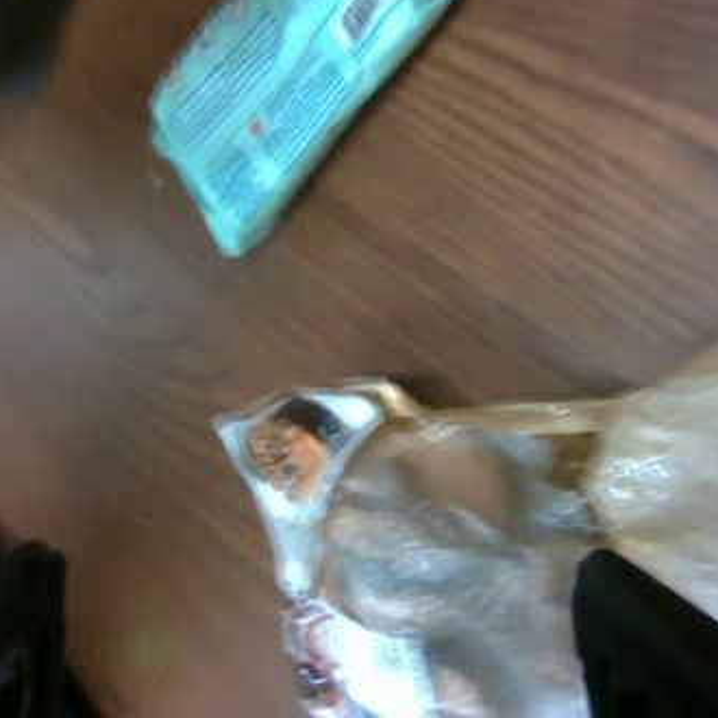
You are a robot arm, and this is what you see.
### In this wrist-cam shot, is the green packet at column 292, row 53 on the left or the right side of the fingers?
For the green packet at column 292, row 53, it's left.

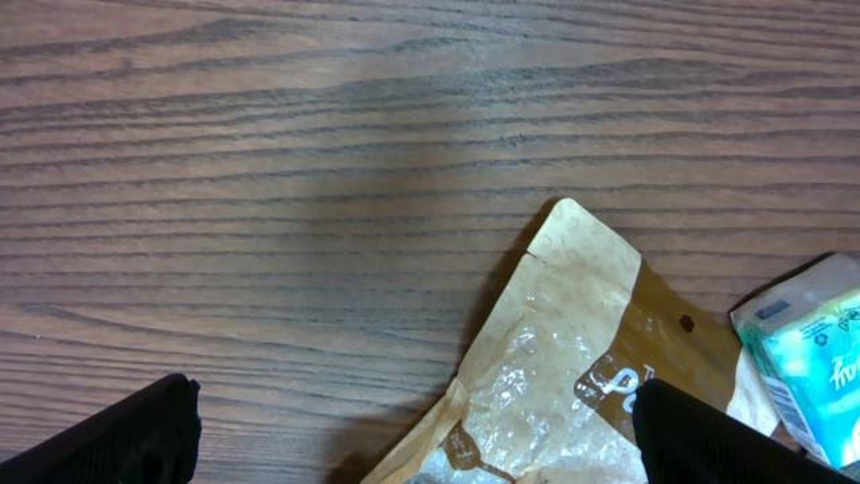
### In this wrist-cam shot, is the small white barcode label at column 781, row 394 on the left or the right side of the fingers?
For the small white barcode label at column 781, row 394, it's right.

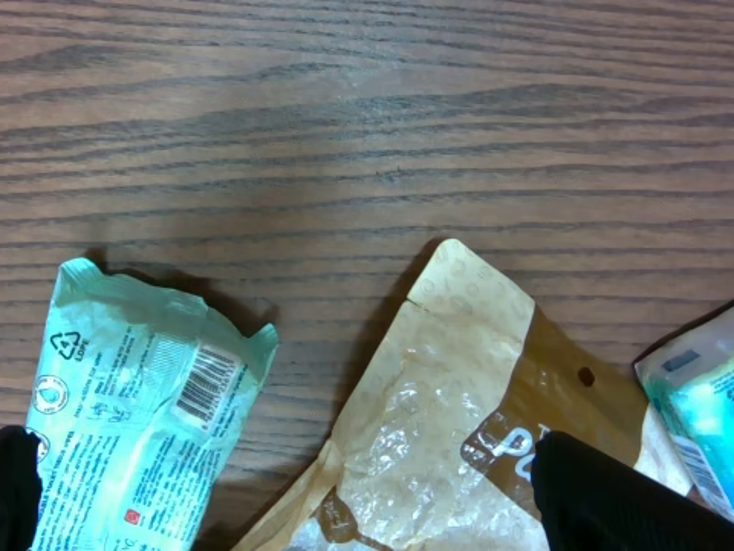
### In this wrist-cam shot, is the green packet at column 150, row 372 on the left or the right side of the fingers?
For the green packet at column 150, row 372, it's left.

